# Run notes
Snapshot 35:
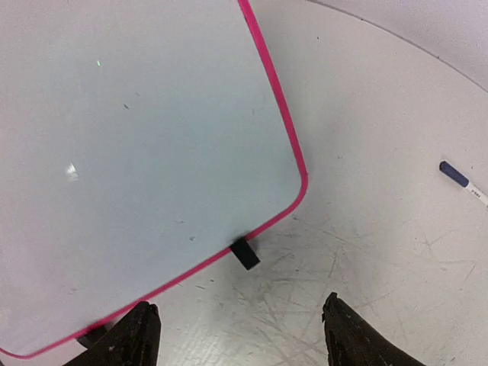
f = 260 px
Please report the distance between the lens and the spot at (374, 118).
0.267 m
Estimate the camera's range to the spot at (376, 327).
0.190 m
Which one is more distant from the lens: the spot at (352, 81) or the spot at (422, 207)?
The spot at (352, 81)
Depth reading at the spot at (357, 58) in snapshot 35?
0.303 m
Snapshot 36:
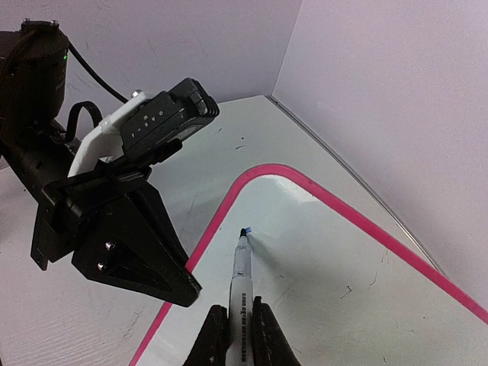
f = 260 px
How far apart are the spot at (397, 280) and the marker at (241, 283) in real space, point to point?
0.080 m
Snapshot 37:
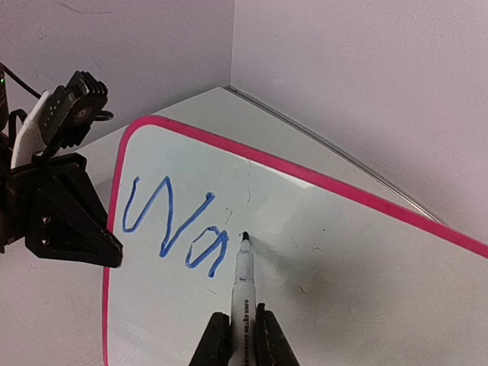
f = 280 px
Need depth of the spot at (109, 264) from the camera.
0.178 m
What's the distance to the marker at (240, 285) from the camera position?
0.107 m
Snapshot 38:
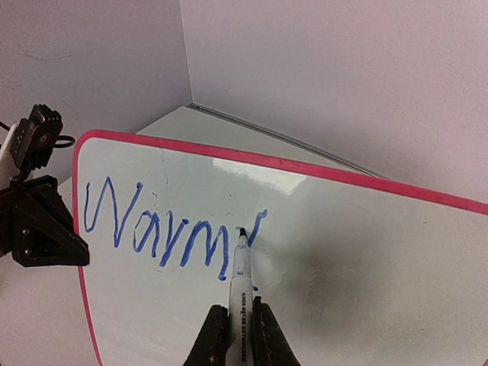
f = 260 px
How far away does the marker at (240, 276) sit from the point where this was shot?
0.109 m
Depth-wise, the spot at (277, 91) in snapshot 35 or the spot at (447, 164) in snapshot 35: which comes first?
The spot at (277, 91) in snapshot 35
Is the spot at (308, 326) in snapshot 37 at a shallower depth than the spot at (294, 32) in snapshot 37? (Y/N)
Y
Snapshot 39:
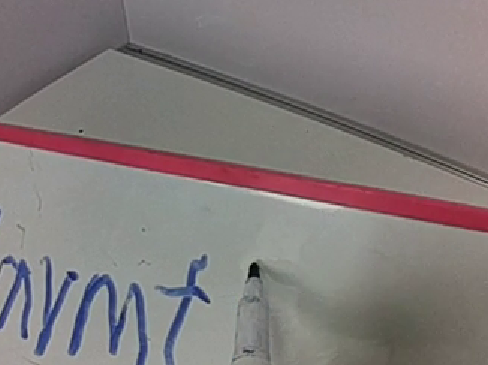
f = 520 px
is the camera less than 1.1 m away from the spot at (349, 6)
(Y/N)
Y
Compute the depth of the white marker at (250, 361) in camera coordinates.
0.109 m
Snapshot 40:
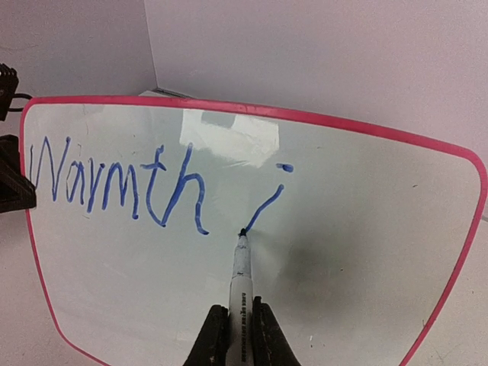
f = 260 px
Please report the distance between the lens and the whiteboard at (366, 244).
0.130 m
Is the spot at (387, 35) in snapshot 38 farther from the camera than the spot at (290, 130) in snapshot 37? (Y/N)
N
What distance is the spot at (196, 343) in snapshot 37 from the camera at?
0.168 m
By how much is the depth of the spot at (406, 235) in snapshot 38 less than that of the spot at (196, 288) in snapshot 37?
0.044 m
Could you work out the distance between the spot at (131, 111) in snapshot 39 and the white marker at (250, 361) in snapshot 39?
0.552 m
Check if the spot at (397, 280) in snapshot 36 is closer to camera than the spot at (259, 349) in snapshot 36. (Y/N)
N
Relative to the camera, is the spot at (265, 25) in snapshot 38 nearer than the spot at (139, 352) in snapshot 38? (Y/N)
N
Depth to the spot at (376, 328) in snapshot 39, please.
0.138 m
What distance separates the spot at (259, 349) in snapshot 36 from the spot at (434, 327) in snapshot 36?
0.113 m
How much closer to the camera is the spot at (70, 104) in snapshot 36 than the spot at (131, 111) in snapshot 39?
0.223 m
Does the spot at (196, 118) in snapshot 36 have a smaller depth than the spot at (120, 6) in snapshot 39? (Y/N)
Y
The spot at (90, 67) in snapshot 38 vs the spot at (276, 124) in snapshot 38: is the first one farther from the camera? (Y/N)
N
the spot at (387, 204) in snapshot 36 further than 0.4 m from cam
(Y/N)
Y
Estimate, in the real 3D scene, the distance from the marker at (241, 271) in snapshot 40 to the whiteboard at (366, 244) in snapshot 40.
0.072 m
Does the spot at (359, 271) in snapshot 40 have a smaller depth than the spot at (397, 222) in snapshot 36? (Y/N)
Y
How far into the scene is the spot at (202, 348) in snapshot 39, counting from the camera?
0.154 m
